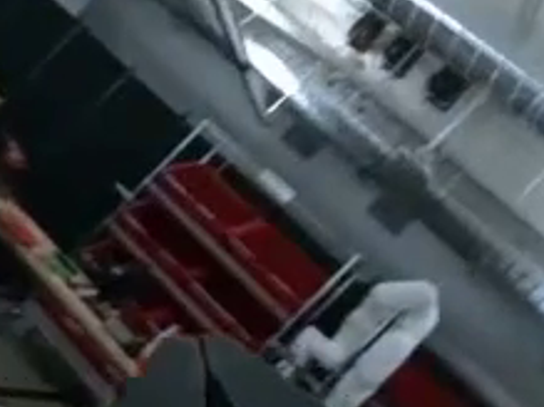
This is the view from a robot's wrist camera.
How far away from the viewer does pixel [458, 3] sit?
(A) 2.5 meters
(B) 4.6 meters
B
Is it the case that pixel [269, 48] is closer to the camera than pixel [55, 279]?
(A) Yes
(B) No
B
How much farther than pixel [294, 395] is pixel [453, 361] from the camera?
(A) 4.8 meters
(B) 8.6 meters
A
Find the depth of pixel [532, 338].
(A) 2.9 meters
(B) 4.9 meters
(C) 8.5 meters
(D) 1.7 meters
B
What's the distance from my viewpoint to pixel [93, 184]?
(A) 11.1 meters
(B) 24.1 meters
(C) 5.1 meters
C
